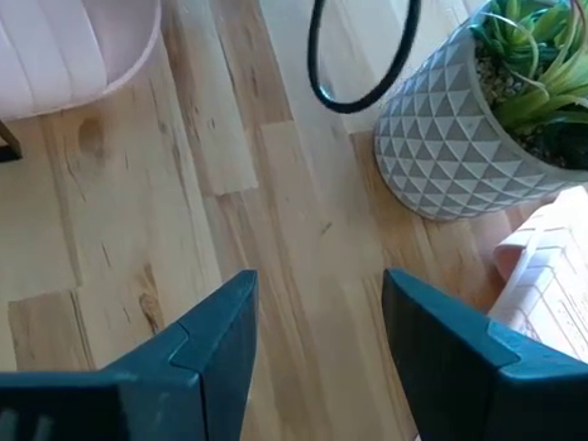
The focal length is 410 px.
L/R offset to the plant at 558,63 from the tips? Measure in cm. 13.2 cm right
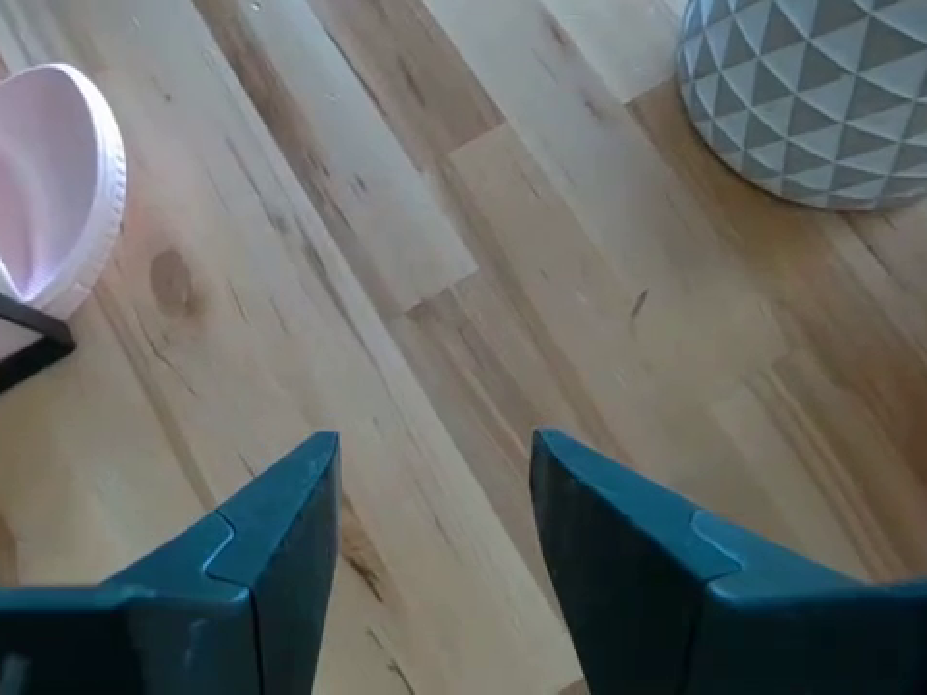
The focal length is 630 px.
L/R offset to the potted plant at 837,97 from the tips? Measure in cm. 12.8 cm right
